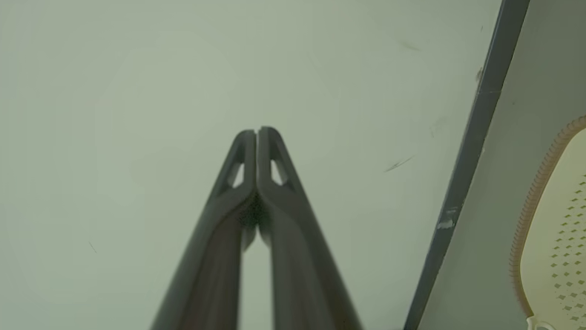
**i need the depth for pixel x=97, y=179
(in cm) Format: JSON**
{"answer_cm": 60.2}

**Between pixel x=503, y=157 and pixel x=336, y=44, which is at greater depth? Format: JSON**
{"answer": "pixel x=503, y=157"}

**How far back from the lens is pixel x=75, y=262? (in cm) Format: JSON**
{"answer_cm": 71.7}

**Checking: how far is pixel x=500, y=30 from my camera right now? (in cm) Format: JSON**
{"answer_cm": 60.4}

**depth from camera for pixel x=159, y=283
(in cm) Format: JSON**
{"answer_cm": 80.1}

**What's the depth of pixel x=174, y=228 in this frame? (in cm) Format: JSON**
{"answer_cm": 72.0}

